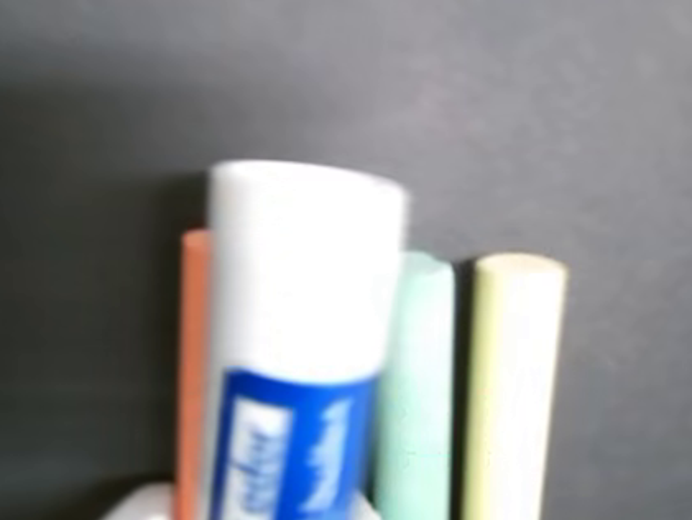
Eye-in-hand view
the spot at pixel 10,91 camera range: 5.9 centimetres
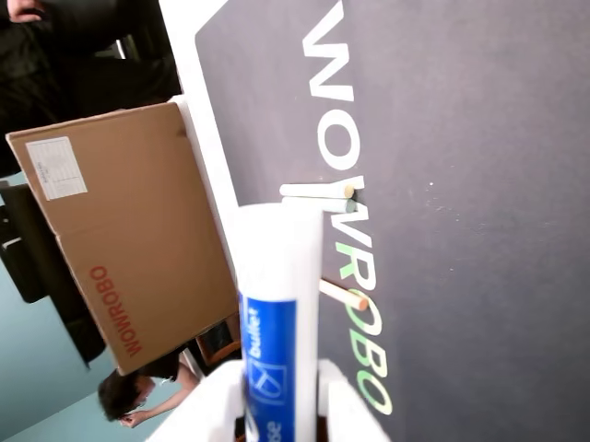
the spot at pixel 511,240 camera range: 14.1 centimetres
